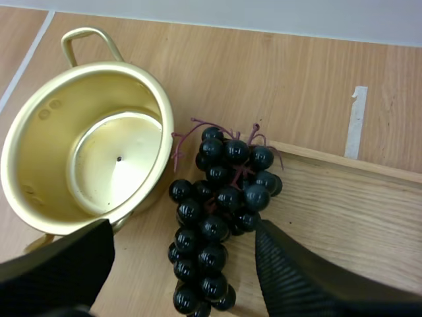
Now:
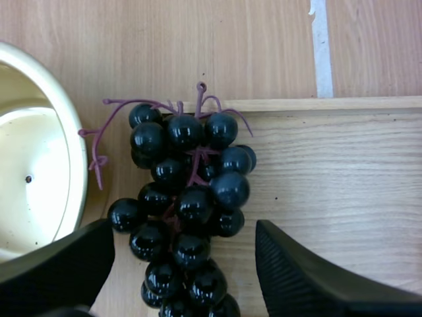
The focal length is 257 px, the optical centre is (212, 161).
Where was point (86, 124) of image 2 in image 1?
hidden
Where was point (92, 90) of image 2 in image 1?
[180, 111]
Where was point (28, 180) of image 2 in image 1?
[118, 159]
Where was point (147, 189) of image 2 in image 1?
[199, 183]
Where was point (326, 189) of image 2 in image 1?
[332, 228]
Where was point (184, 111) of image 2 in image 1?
[240, 139]
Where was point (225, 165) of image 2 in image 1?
[257, 181]
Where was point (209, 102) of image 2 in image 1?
[258, 138]
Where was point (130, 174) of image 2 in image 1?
[188, 175]
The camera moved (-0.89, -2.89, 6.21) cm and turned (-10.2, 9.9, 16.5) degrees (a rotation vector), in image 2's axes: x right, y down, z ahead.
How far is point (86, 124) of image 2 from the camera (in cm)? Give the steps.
Same point in image 1: hidden, so can't triangulate
Depth by eye ≈ 20.7 cm
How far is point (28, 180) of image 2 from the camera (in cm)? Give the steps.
Same point in image 1: (118, 159)
Lens distortion: small
Without the rotation = (118, 159) rotated by (10.2, -9.9, -16.5) degrees = (60, 147)
Disparity in y = 147 - 180 = -33 px
Pixels from centre = 147 - 161 = -14 px
Depth = (focal length × move down - pixels from centre × move ahead) / disparity = (257 × (-2.89) - (-14) × 6.21) / (-33) = (-742.73 - (-86.94)) / (-33) = -655.79 / (-33) = 19.9 cm
